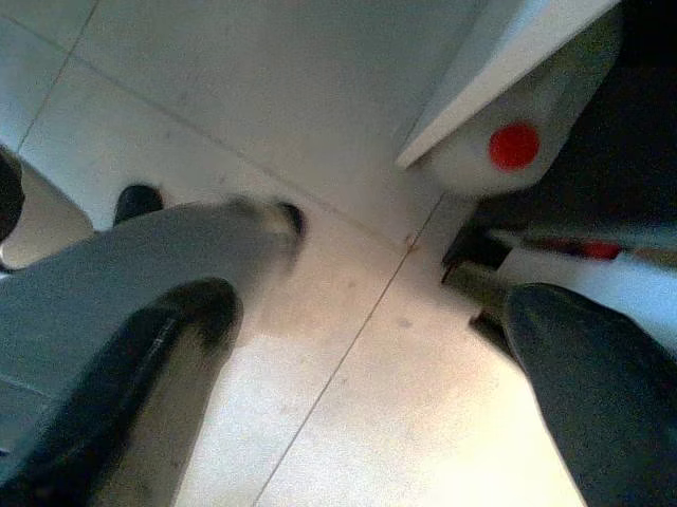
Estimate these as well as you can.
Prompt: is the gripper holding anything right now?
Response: No, there's nothing between the two dark fingers but a view of the floor.

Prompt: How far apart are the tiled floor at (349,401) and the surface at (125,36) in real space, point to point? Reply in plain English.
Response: The distance is about 24.7 in.

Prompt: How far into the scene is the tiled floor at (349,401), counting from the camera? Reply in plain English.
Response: Maybe 25.5 in.

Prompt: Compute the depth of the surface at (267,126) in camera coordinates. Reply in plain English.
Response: 24.1 in.

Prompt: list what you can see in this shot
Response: A tiled floor, a person's blurry arm or leg in grey, dark shoes, a whitish container with a red round spot, a white panel edge, some unclear items on the right, and the gripper fingers.

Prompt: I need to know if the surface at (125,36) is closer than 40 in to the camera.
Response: Yes.

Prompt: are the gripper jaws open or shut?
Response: They're open, with a wide gap between them.

